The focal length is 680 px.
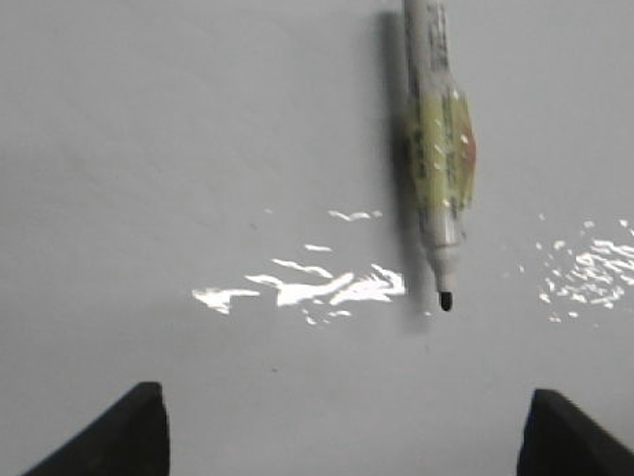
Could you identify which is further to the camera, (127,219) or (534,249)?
(534,249)

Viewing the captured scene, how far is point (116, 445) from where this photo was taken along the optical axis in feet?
0.296

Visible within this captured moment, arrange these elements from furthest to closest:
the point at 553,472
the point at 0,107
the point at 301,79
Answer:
1. the point at 301,79
2. the point at 0,107
3. the point at 553,472

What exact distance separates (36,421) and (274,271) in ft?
0.311

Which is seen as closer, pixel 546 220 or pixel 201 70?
pixel 201 70

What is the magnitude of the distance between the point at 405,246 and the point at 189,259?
83 millimetres

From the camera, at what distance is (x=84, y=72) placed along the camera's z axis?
24.3 cm

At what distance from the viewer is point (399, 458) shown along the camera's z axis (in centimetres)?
26.3

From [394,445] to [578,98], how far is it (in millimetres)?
163

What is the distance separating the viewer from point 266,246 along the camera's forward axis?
0.836ft

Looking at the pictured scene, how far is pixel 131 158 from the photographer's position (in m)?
0.245

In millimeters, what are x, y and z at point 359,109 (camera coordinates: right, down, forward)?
(17, -50, 264)

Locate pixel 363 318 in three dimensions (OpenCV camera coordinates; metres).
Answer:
(0.018, 0.031, 0.262)

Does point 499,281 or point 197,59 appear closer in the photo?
point 197,59

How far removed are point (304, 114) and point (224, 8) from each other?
48 millimetres

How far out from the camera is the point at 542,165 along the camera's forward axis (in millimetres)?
280

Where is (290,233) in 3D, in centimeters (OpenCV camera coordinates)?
(-1.0, -0.2, 25.7)

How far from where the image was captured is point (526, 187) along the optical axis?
0.278m

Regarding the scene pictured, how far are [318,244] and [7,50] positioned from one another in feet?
0.413

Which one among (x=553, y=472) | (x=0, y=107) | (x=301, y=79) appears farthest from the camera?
(x=301, y=79)

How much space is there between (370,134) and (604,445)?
187mm

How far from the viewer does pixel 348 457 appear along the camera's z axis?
25.9 centimetres

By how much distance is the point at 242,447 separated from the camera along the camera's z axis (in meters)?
0.251
